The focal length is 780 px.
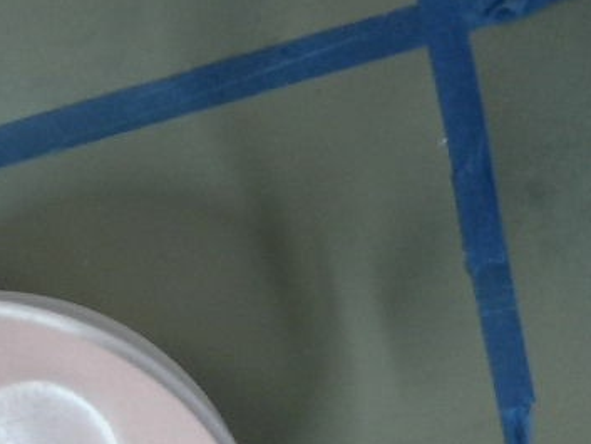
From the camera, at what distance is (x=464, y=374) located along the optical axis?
0.208 m

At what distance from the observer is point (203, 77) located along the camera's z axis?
18.7 cm

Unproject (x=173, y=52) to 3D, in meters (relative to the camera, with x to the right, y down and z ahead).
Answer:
(-0.029, -0.040, 0.185)

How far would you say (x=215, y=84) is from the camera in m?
0.188

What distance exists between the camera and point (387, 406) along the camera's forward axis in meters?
0.207

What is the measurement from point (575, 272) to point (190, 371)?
101mm

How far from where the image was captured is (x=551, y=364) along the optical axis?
0.210 metres

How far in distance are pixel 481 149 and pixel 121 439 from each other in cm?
11.6

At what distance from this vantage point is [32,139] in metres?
0.185

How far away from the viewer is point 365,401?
0.676 ft

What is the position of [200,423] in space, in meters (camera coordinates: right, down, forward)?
(-0.022, 0.047, 0.179)

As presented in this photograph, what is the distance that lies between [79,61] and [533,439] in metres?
0.153

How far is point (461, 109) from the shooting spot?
196mm

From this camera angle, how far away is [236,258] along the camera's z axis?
0.642 feet

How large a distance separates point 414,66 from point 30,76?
0.302 ft

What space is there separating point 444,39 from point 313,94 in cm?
3.3

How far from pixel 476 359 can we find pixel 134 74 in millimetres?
113

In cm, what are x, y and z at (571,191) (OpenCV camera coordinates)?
(6.8, -0.7, 20.2)
